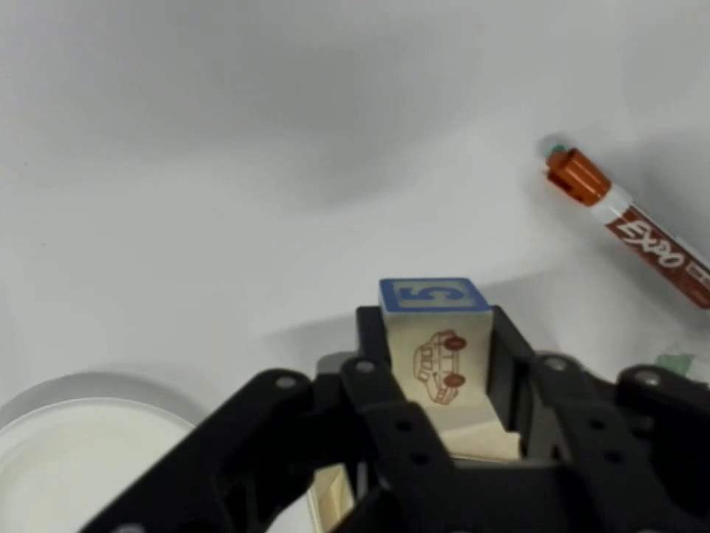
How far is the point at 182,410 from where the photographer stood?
0.263 metres

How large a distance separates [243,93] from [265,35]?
0.088 feet

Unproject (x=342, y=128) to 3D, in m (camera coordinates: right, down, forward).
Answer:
(-0.006, -0.063, 0.249)

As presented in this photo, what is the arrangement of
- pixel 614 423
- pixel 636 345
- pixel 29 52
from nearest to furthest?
1. pixel 614 423
2. pixel 29 52
3. pixel 636 345

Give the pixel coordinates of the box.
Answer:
[486, 445]

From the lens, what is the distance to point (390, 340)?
149mm

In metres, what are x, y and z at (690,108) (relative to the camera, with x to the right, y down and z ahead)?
(0.153, -0.072, 0.255)

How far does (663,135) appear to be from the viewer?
256 mm

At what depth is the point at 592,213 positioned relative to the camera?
0.837 ft

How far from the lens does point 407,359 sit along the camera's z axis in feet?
0.491

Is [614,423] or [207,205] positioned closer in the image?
[614,423]

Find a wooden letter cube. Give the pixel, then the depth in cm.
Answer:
(439,362), 15.0 cm

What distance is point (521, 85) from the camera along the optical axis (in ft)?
0.820

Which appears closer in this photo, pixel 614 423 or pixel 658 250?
pixel 614 423

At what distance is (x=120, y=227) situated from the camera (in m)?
0.251

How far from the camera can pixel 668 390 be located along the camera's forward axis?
117 mm

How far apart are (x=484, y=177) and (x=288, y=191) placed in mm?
91

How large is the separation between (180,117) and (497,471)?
209 mm

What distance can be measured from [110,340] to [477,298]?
0.612ft
